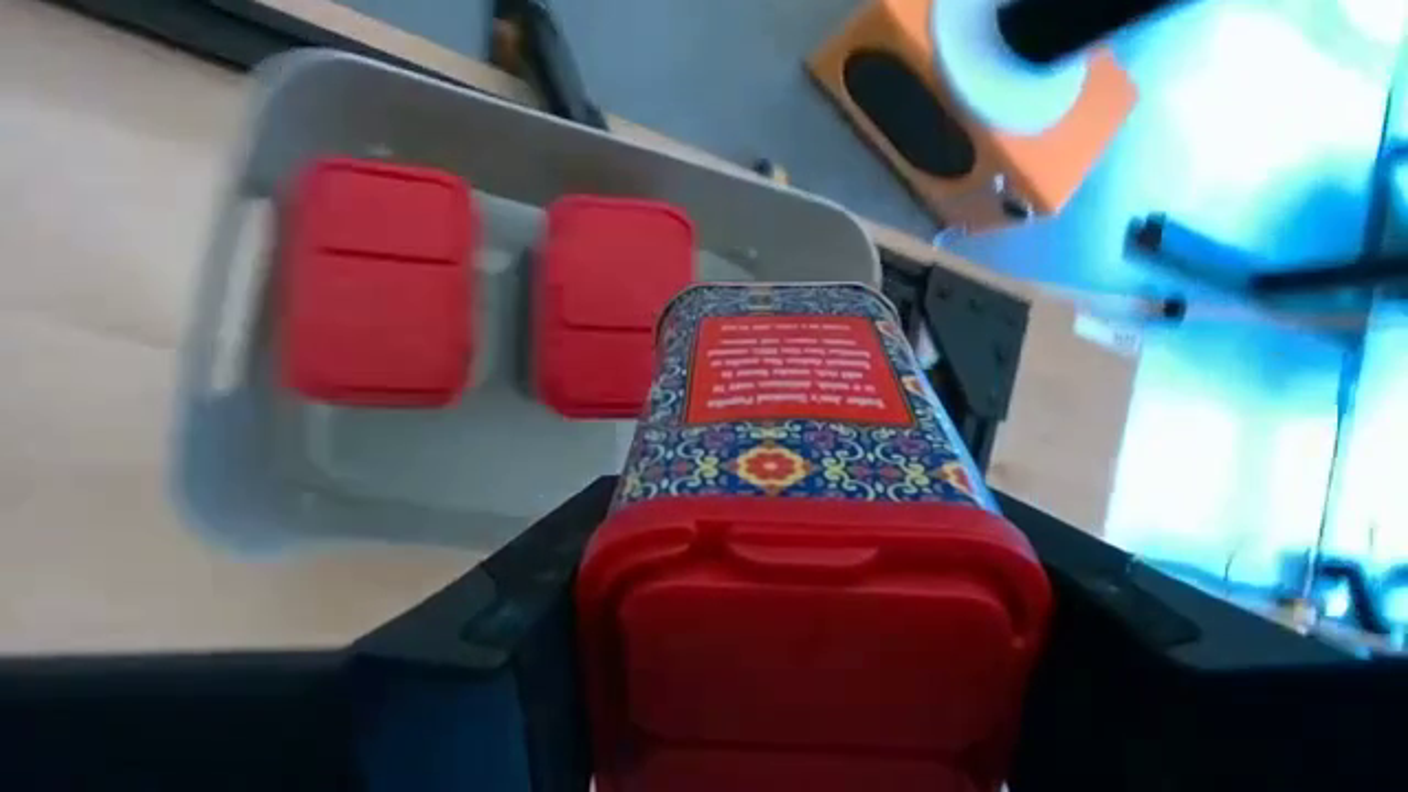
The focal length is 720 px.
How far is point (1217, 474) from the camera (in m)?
1.662
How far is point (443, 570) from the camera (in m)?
0.278
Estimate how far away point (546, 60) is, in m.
0.265
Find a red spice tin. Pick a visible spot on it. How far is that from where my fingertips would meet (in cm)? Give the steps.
Where the fingertips would meet: at (771, 522), depth ≈ 10.9 cm
Red spice tin: at (815, 595), depth ≈ 6.5 cm
Forward = object depth - fingertip depth = 6.5 - 10.9 = -4.4 cm
Right of the fingertips ≈ 0.0 cm
Down from the fingertips ≈ -0.1 cm
Total distance = √(forward² + right² + down²) = √((-4.4)² + 0.0² + (-0.1)²) = 4.4 cm
